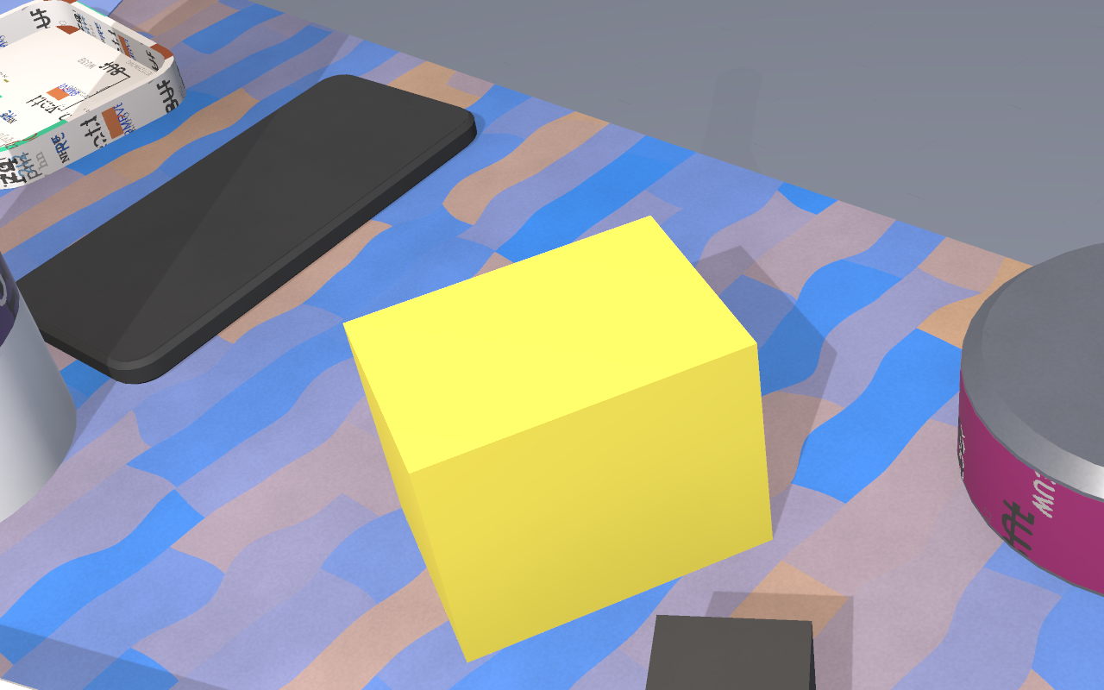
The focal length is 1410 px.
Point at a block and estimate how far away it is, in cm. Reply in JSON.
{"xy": [567, 431], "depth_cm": 27.1}
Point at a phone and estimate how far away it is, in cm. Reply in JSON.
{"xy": [238, 225], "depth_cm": 42.9}
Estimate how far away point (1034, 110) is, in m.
1.910
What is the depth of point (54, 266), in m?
0.427
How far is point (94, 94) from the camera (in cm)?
52.2
